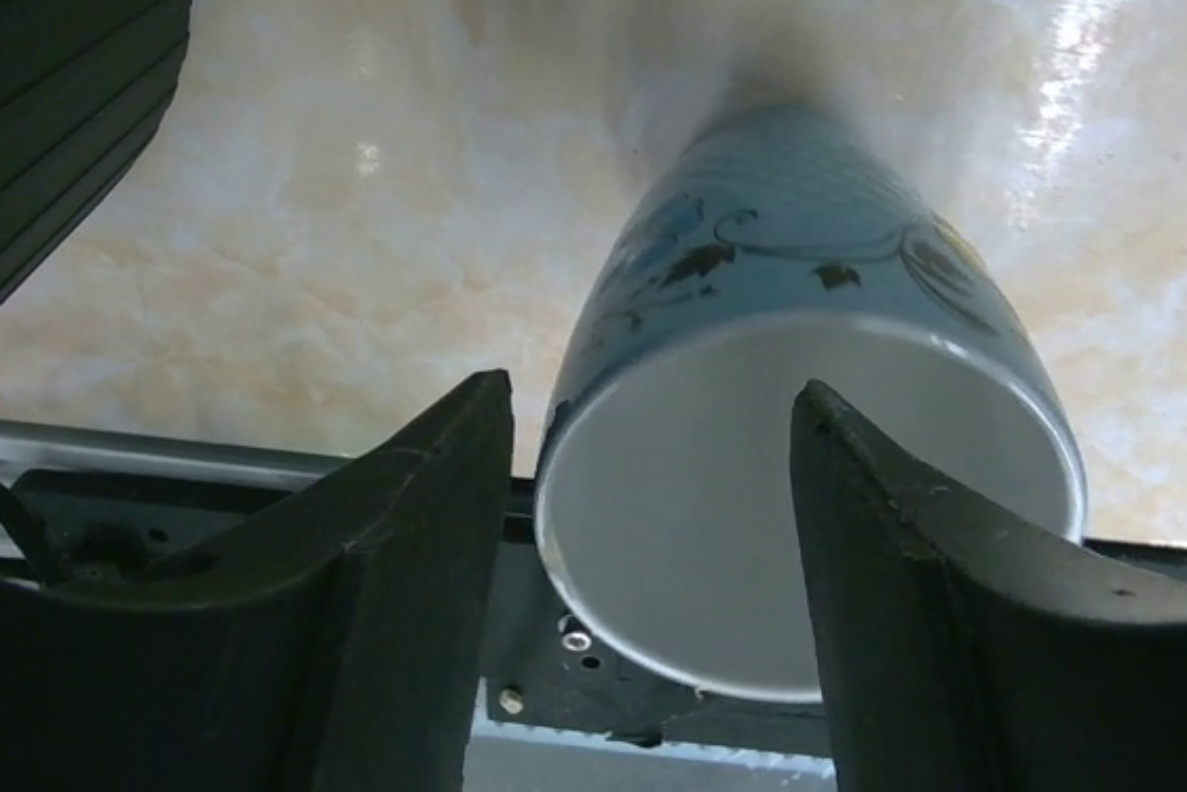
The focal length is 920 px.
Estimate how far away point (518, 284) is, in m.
0.24
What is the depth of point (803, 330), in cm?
11.6
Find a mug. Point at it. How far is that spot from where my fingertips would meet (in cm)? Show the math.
Where the fingertips would meet: at (642, 404), depth ≈ 14.9 cm
Mug: at (793, 275), depth ≈ 12.1 cm
Forward = object depth - fingertip depth = 12.1 - 14.9 = -2.8 cm
Right of the fingertips ≈ 2.0 cm
Down from the fingertips ≈ -2.1 cm
Total distance = sqrt(forward^2 + right^2 + down^2) = sqrt((-2.8)^2 + 2.0^2 + (-2.1)^2) = 4.0 cm
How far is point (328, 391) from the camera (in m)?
0.27
